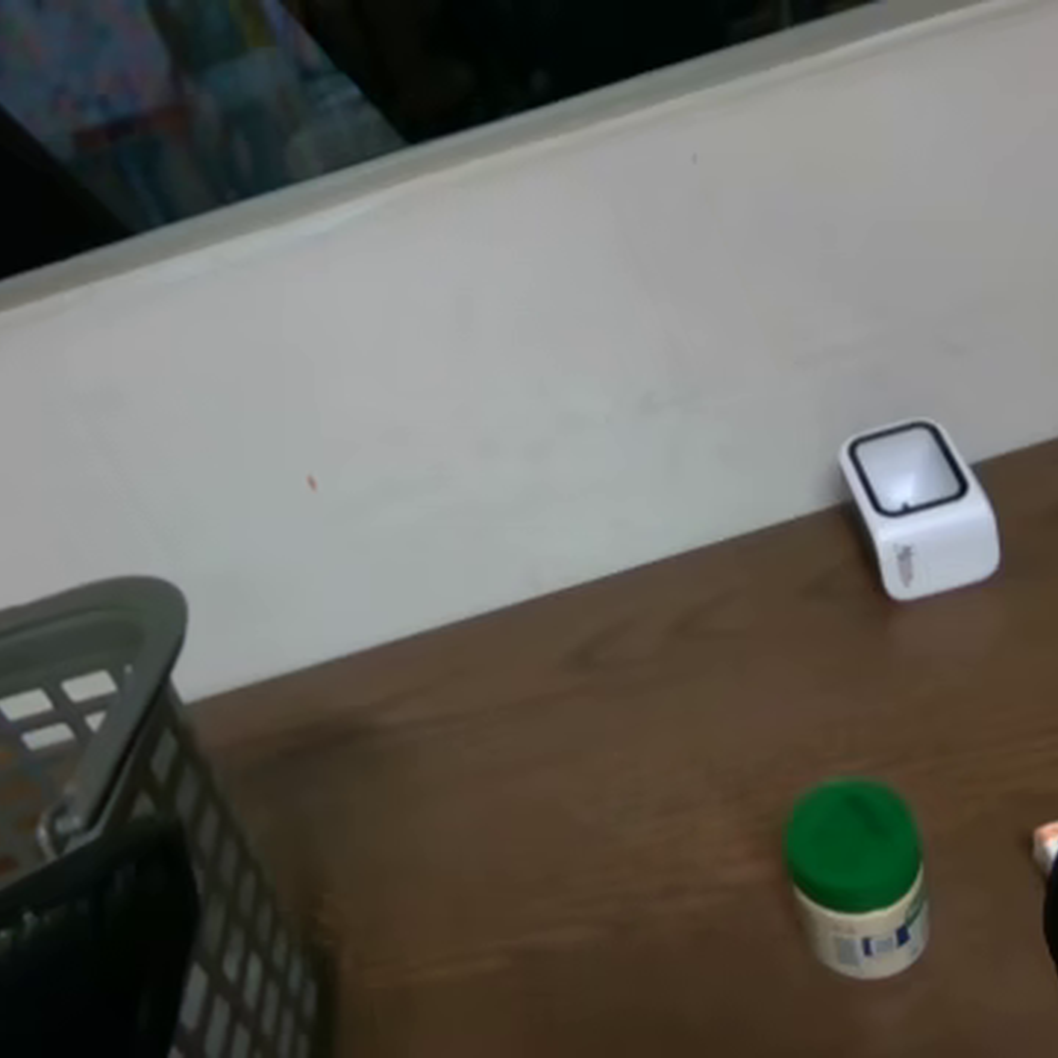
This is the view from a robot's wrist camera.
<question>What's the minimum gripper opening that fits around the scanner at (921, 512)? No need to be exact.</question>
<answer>The scanner at (921, 512): about 0.09 metres.</answer>
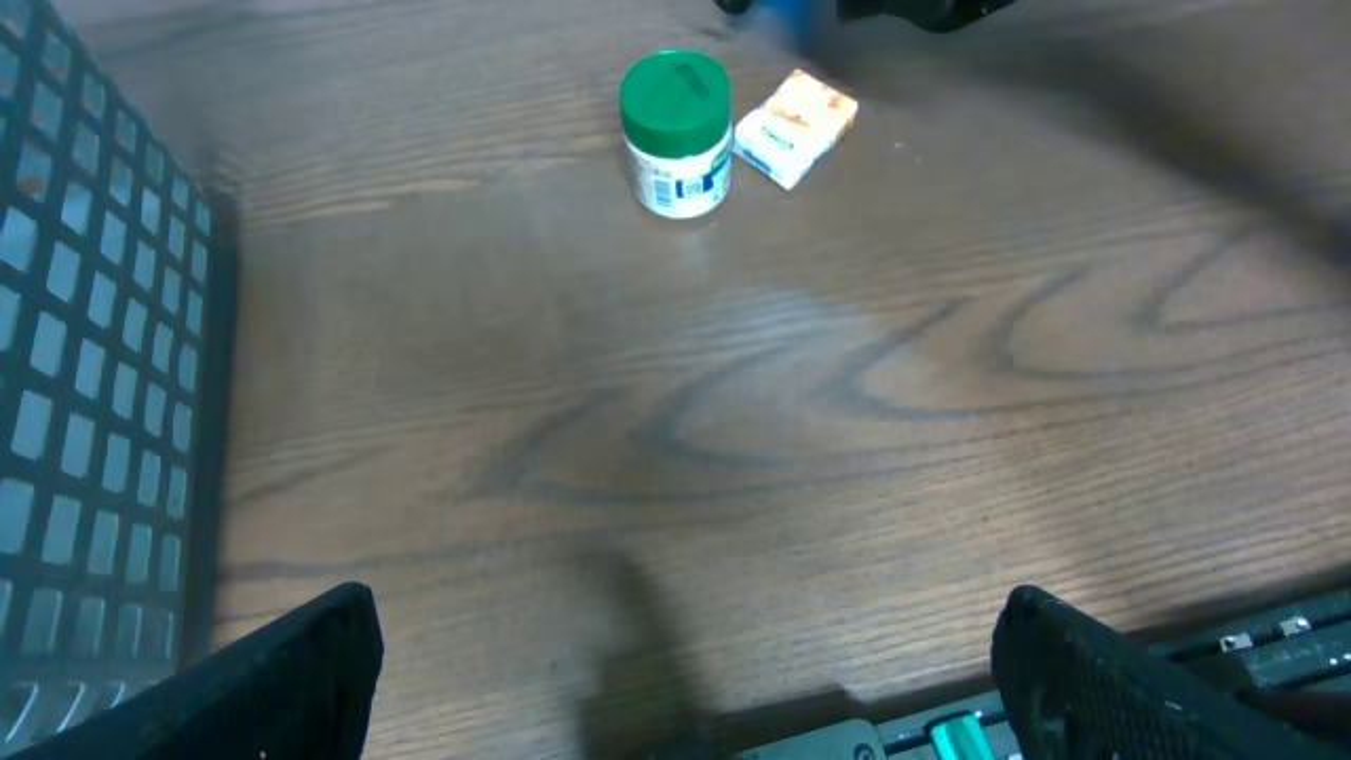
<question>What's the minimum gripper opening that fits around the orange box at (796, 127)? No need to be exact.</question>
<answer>The orange box at (796, 127): about 0.08 metres.</answer>
